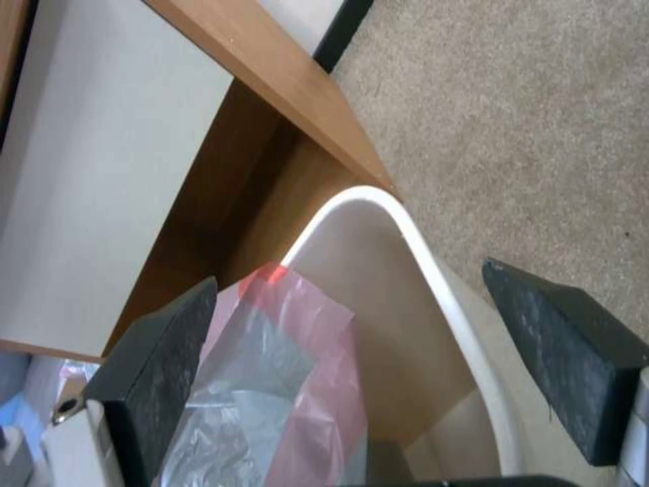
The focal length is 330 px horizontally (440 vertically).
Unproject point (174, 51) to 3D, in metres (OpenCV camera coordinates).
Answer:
(-0.145, -0.140, 0.315)

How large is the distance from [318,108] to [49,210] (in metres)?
0.328

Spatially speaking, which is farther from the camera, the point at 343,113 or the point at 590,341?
the point at 343,113

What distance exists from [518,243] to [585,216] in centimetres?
6.4

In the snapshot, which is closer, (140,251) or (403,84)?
(140,251)

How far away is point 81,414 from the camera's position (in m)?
0.068

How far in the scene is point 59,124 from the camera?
31.0 cm

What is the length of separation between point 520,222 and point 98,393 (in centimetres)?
41.7

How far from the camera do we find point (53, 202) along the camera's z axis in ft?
1.134

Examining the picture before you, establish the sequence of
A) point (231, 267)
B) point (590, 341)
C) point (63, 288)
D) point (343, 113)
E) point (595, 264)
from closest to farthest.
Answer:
point (590, 341)
point (595, 264)
point (63, 288)
point (343, 113)
point (231, 267)

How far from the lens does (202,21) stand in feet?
1.054

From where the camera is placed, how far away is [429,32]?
0.555 meters

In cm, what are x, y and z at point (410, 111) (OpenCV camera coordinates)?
(14.0, -16.4, 54.1)

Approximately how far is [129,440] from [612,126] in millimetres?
451

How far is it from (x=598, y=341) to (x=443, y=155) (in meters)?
0.430

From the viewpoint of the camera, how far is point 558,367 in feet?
0.284

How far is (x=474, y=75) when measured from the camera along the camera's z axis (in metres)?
0.472

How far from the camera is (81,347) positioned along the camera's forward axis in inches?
18.07

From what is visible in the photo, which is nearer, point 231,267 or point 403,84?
point 403,84

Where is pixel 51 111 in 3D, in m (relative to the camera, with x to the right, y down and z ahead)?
(-0.255, -0.093, 0.303)

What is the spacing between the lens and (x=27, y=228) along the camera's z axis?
1.144ft

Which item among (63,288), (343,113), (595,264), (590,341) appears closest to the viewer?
(590,341)

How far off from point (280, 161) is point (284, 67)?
21.9 centimetres
